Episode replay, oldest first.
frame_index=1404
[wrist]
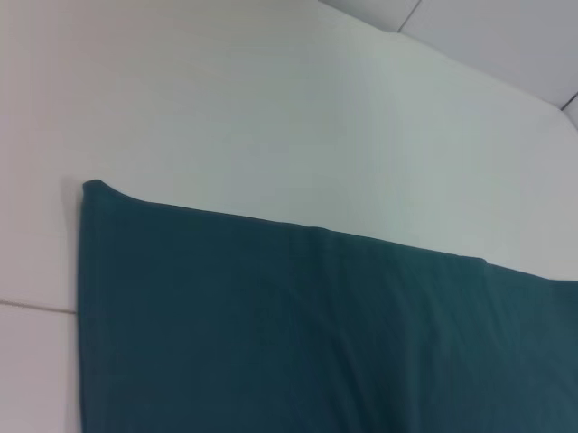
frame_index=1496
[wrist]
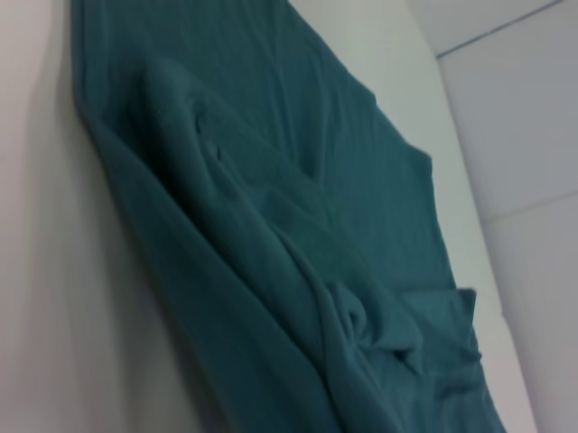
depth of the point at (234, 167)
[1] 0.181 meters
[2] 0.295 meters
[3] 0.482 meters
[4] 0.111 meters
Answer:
[2] 0.295 meters
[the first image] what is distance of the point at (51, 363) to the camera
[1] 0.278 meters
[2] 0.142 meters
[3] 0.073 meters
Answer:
[1] 0.278 meters
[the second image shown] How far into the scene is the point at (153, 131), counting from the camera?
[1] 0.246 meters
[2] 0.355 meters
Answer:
[1] 0.246 meters
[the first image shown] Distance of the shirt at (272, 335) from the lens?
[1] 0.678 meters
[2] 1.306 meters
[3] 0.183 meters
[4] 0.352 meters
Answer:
[4] 0.352 meters
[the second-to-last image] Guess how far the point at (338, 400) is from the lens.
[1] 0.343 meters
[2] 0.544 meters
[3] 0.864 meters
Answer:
[1] 0.343 meters
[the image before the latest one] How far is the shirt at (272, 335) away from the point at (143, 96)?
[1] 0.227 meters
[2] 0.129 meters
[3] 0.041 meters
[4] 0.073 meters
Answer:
[1] 0.227 meters
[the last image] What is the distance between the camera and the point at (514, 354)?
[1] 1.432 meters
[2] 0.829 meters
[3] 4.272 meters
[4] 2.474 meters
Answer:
[2] 0.829 meters
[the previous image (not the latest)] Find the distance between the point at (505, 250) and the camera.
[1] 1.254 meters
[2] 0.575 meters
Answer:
[2] 0.575 meters
